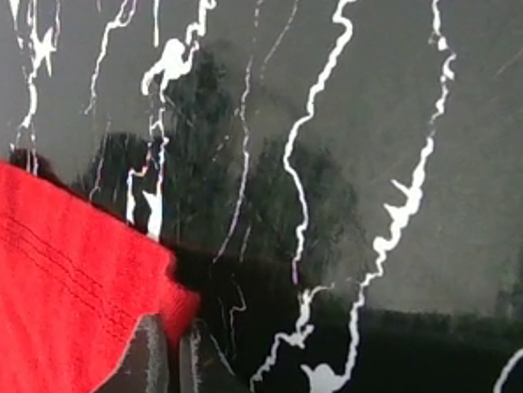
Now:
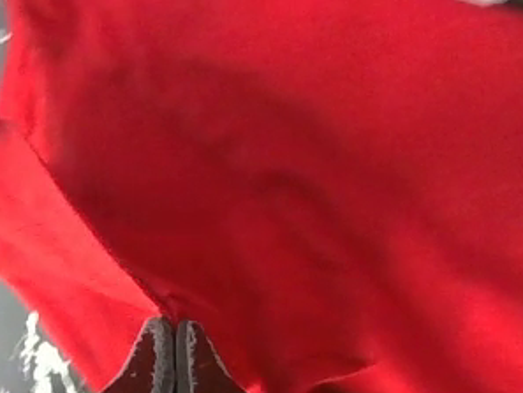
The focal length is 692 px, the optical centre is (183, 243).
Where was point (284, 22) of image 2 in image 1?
out of view
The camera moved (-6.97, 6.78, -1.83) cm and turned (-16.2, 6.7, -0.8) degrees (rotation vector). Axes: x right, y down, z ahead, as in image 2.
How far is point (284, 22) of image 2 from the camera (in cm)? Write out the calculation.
Same point in image 1: out of view, so can't triangulate
Depth ≈ 20.2 cm
